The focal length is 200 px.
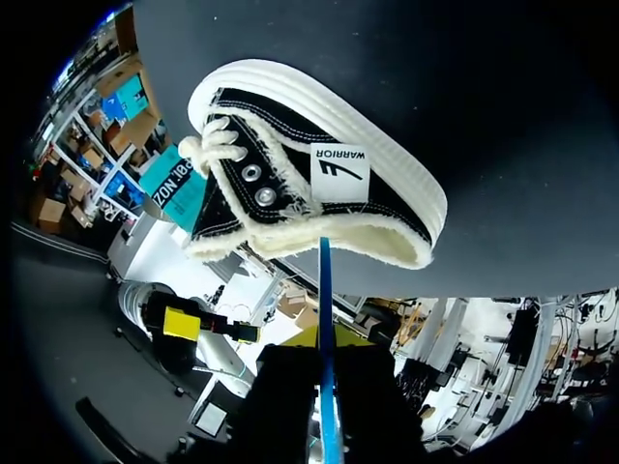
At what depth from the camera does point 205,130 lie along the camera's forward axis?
114 millimetres

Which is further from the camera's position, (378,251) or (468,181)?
(378,251)

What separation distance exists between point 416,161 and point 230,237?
0.428 feet

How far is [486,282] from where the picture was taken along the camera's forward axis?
17.6cm

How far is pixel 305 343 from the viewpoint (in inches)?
3.84

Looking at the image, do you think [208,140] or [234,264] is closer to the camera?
[208,140]

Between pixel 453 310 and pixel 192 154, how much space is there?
6.559 ft

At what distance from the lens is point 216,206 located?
109 mm

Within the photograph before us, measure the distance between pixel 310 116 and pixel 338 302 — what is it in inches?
55.33

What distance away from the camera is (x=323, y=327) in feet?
0.34

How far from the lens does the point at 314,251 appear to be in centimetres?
46.2

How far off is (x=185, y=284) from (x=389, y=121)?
11.521ft

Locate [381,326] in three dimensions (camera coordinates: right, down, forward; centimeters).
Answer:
(74.9, 101.4, 237.9)

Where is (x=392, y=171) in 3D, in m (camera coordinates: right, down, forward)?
(0.045, -0.048, 0.120)

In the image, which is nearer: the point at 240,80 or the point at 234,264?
the point at 240,80

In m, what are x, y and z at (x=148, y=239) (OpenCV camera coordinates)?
(-2.908, -0.125, 2.469)

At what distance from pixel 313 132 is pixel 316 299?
1.44 m

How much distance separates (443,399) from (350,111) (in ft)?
17.96

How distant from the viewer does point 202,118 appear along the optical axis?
5.01 inches

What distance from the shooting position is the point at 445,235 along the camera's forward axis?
168 millimetres

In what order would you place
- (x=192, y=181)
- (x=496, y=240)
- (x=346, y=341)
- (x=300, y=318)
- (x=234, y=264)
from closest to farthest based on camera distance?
(x=346, y=341) → (x=496, y=240) → (x=192, y=181) → (x=300, y=318) → (x=234, y=264)

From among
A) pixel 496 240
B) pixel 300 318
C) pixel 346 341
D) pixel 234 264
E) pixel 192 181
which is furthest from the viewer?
pixel 234 264

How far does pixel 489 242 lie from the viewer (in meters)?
0.13
